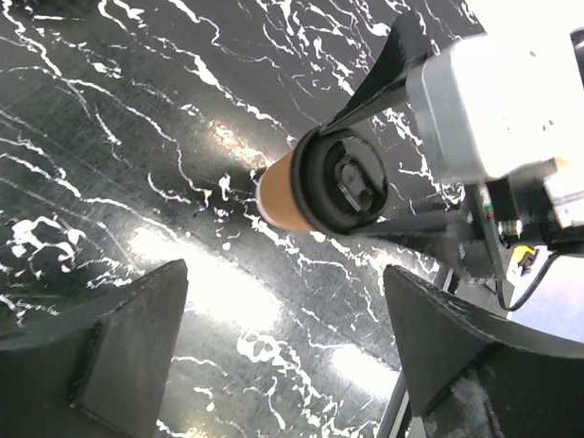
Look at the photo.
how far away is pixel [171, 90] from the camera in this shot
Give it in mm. around 312 mm
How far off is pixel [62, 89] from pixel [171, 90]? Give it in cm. around 8.0 cm
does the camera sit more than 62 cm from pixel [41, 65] no
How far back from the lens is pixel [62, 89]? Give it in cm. around 27.1 cm
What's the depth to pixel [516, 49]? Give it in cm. around 10.8 cm
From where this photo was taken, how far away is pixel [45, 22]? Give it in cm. around 26.9 cm
